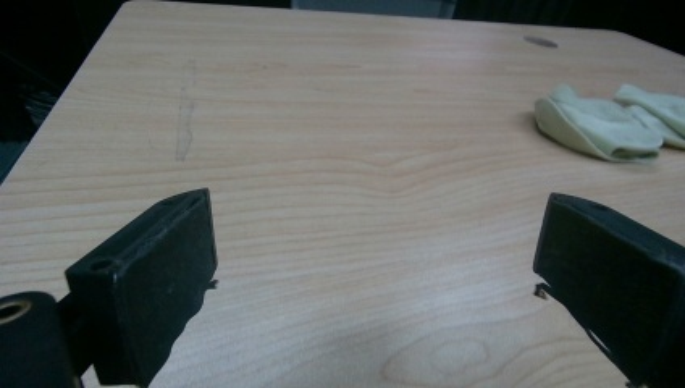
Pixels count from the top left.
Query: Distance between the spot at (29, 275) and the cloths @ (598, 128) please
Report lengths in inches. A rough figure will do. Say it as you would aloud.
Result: Fourteen inches
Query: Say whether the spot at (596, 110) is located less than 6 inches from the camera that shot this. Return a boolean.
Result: False
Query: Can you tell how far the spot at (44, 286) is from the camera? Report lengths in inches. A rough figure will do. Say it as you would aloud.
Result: Five inches
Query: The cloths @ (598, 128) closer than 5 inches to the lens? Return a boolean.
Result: False
